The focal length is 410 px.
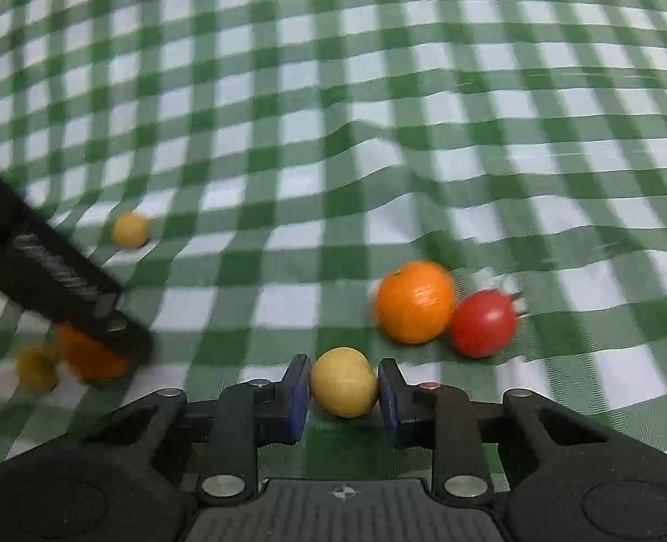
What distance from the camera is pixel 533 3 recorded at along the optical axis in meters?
0.307

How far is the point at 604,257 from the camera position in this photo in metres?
0.198

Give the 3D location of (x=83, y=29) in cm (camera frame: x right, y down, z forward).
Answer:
(-28.3, -27.0, 34.1)

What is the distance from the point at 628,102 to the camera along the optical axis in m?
0.262

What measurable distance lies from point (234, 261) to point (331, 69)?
20.4 centimetres

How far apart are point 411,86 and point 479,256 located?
17.8cm

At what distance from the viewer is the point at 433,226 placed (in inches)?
9.26

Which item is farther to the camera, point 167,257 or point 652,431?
point 167,257

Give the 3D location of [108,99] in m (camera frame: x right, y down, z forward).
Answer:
(-0.236, -0.178, 0.357)

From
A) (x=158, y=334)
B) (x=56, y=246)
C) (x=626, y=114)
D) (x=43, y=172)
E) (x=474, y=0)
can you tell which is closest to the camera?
(x=56, y=246)

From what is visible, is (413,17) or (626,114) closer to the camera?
(626,114)

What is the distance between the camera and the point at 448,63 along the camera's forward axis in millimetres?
314

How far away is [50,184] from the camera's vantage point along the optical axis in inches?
14.41

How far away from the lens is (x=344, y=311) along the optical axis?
0.687 feet

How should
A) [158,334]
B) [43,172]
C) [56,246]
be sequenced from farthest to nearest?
[43,172] > [158,334] > [56,246]

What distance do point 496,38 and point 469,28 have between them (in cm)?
2.7

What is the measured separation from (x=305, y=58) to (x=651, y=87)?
0.325 m

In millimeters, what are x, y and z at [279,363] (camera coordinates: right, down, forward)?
(-25, 43, 187)

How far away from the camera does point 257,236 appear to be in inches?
10.59

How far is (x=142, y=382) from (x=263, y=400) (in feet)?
0.384

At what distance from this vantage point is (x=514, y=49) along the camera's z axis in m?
0.303

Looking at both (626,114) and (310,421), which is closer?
(310,421)

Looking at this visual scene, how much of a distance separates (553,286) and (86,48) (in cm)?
49.0
